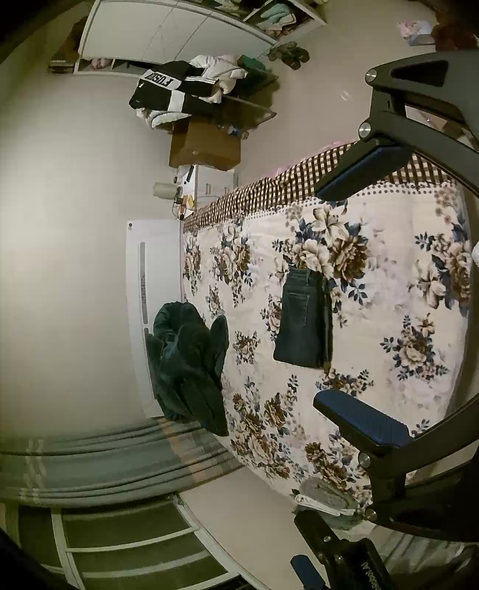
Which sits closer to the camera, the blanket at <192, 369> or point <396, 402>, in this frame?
point <396, 402>
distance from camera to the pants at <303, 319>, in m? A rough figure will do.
0.7m
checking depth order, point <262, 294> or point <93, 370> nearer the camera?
point <262, 294>
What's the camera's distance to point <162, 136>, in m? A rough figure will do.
1.8m
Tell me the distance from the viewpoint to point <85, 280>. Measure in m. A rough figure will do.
1.5m
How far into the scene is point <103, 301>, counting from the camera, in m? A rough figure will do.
1.6m
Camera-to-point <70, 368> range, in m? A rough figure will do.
1.4m
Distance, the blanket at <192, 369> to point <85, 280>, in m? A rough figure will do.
1.2m
